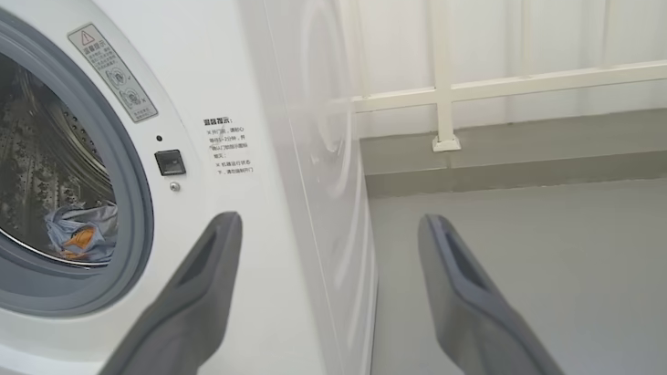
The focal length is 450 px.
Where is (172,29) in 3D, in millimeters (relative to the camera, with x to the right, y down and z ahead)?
(-108, -105, 297)

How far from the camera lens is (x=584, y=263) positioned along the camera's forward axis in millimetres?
850

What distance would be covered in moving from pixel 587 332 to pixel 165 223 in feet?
2.149

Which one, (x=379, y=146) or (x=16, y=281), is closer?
(x=16, y=281)

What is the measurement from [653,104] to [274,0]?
1.298 metres

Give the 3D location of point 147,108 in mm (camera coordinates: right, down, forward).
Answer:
(-146, -62, 345)

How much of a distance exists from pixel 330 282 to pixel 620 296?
0.573m

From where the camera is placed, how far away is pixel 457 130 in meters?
1.360

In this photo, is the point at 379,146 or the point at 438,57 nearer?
the point at 438,57

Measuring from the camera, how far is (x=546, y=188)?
3.668ft

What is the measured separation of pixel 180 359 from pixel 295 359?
37.6 cm

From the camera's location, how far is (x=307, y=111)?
1.384ft

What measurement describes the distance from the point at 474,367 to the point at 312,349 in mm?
360

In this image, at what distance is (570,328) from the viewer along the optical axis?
0.721 metres

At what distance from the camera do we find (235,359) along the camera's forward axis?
0.436 m

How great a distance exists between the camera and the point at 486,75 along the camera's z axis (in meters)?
1.253

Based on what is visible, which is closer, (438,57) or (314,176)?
(314,176)

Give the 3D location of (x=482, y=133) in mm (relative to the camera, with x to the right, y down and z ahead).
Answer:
(424, -155, 1312)

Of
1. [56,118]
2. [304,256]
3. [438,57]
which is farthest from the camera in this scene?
[438,57]

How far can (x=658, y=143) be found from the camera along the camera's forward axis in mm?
1072

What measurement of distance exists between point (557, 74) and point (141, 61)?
1.117m

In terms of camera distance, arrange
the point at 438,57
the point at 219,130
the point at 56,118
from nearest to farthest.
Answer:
the point at 219,130
the point at 56,118
the point at 438,57

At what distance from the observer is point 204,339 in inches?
3.33
